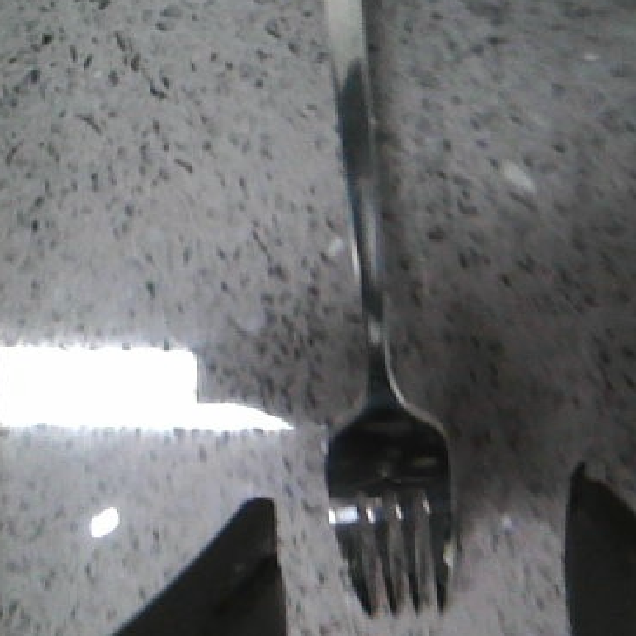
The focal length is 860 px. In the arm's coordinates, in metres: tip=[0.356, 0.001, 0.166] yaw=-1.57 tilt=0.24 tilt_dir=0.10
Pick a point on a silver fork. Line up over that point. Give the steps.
Silver fork: pixel (380, 445)
Going straight down, the gripper lands at: (434, 452)
Error right in the image ≈ -0.011 m
Error up in the image ≈ 0.002 m
Image right, in the arm's axes = (cos(yaw), sin(yaw)) = (cos(-1.57), sin(-1.57)) = (0.001, -1.000)
Image up, in the arm's axes = (-sin(yaw), cos(yaw)) = (1.000, 0.001)
Move = error right * image right + error up * image up = -0.011 * (0.001, -1.000) + 0.002 * (1.000, 0.001) = (0.002, 0.011) m
Goal = tip + move = (0.356, 0.001) + (0.002, 0.011) = (0.358, 0.012) m
Distance to move = sqrt(0.002^2 + 0.011^2) = 0.011 m
Lined up before moving (within 0.02 m)? 0.011 < 0.02, so yes
